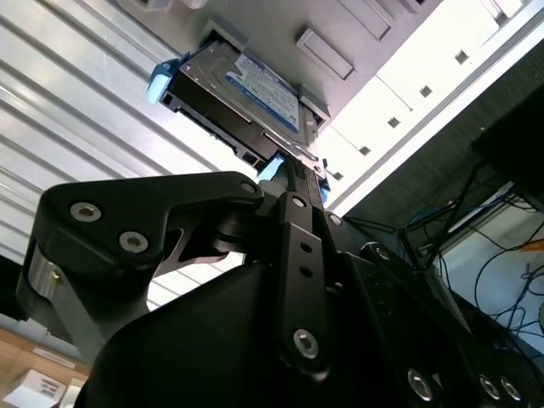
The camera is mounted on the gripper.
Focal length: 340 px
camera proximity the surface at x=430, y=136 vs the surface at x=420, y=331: the surface at x=420, y=331
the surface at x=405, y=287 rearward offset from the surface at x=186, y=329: 1.6 inches
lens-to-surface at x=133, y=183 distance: 3.7 inches
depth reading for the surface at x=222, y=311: 2.9 inches
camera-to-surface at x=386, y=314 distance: 3.3 inches
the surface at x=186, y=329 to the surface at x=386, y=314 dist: 1.9 inches
